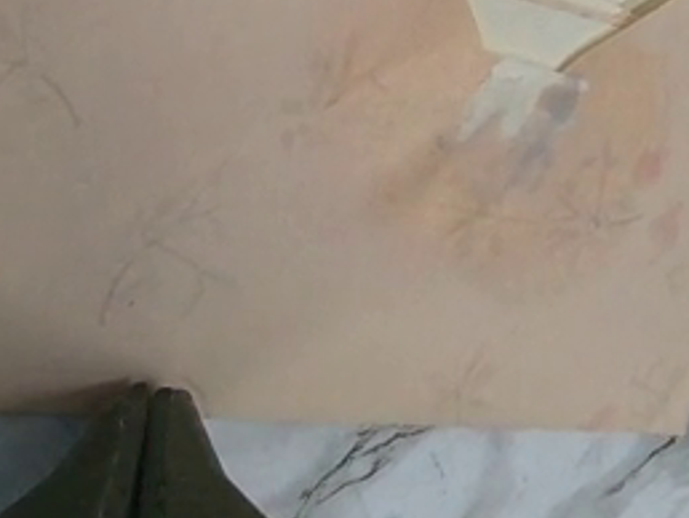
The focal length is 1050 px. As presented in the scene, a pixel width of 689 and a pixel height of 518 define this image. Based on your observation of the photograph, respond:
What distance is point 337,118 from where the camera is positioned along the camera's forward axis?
0.147 metres

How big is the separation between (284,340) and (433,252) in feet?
0.091

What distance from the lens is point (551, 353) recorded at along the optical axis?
19.4 centimetres

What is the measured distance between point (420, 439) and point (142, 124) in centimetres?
8.3

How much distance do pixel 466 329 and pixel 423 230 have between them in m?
0.023

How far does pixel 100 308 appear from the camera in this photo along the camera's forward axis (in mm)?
139

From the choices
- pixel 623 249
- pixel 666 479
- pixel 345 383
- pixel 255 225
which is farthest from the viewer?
pixel 666 479

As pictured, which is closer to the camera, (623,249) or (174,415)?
(174,415)

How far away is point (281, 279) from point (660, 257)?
0.080 metres

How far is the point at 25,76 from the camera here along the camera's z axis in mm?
121

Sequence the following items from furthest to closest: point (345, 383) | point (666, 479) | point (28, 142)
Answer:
point (666, 479) > point (345, 383) > point (28, 142)

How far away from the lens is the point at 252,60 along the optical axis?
137 mm

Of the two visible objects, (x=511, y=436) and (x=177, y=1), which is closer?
(x=177, y=1)

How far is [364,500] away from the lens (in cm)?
18.5

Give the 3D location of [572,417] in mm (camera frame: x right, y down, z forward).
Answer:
(43, 30, 206)

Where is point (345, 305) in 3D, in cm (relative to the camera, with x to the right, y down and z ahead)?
(0.0, 0.7, 16.2)

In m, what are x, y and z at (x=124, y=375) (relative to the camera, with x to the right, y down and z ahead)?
(-0.031, 0.016, 0.145)

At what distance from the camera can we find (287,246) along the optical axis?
151mm

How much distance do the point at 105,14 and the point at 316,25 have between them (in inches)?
1.16

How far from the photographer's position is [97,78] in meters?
0.126

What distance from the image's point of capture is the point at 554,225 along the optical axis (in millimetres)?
179

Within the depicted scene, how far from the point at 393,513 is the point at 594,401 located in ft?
0.151

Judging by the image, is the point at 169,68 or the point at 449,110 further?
the point at 449,110
